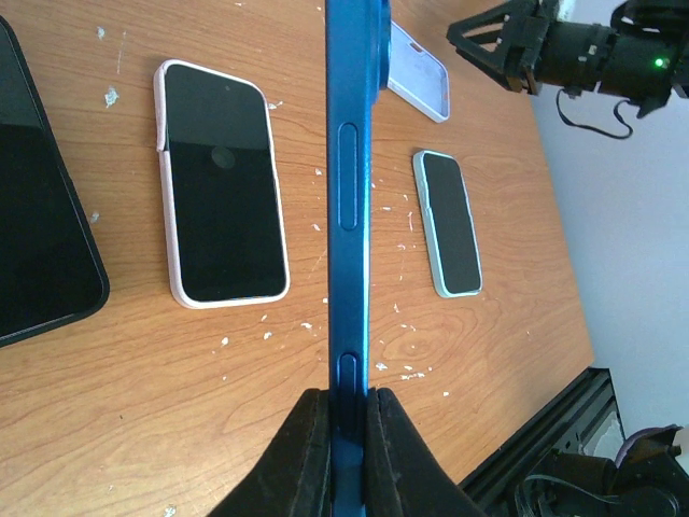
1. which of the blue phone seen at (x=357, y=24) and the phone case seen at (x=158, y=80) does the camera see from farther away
The phone case.
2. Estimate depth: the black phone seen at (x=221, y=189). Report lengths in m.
0.256 meters.
